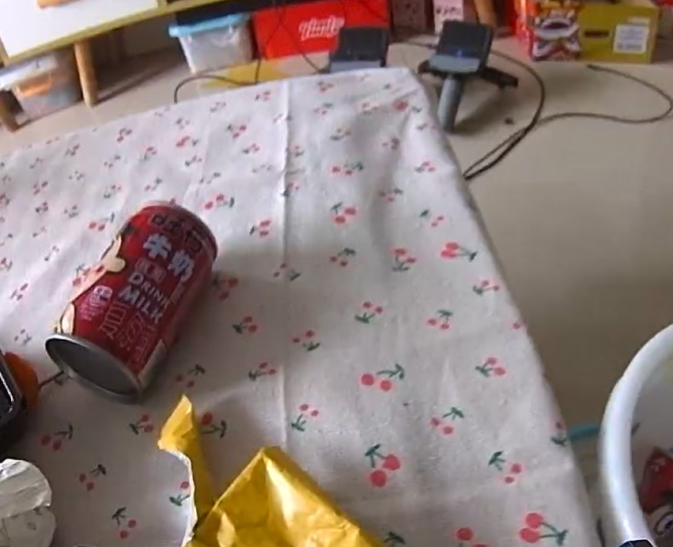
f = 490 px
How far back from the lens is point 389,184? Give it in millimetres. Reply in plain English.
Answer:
The depth at point 389,184 is 325 millimetres.
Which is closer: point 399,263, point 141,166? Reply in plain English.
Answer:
Checking point 399,263 against point 141,166, the one with less depth is point 399,263.
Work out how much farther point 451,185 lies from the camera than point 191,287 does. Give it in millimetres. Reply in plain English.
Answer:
Along the optical axis, point 451,185 lies beyond point 191,287 by 72 millimetres.
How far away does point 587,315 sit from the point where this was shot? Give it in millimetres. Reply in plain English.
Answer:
The distance between the lens and point 587,315 is 592 millimetres.
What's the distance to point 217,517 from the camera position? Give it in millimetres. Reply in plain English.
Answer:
In camera coordinates, point 217,517 has a depth of 179 millimetres.
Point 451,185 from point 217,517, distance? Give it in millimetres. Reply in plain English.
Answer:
The vector from point 451,185 to point 217,517 has a length of 222 millimetres.
